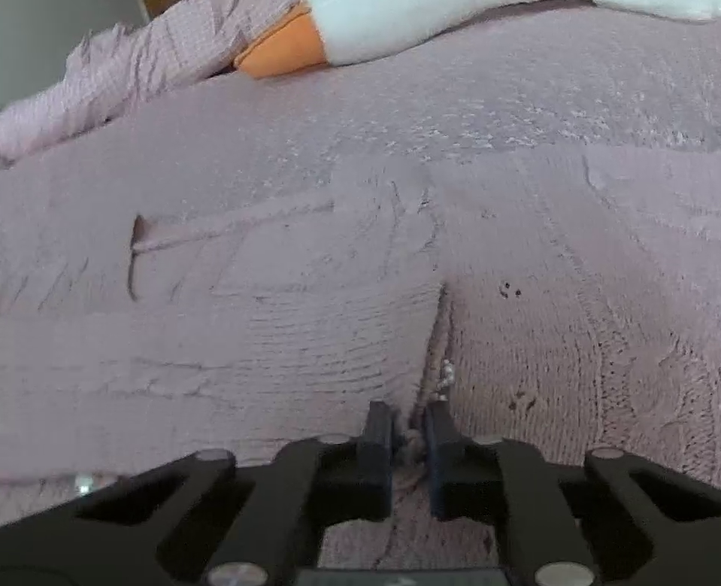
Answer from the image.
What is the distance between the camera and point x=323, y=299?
It's roughly 23.3 centimetres from the lens.
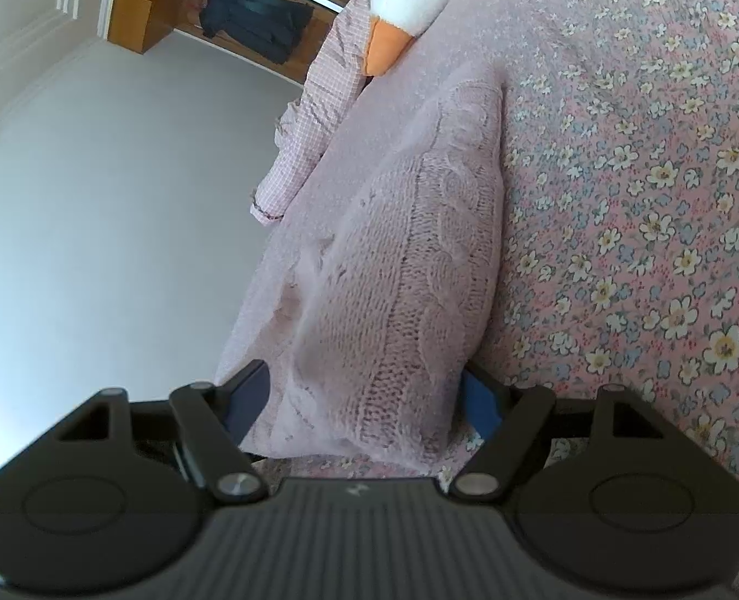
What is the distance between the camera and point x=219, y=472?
It's roughly 6.1 centimetres from the lens.
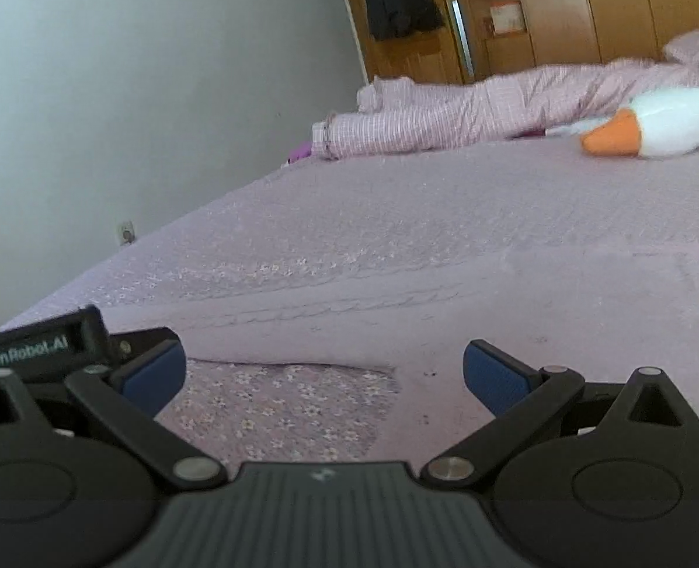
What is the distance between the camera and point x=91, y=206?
It's roughly 166.0 centimetres from the lens.
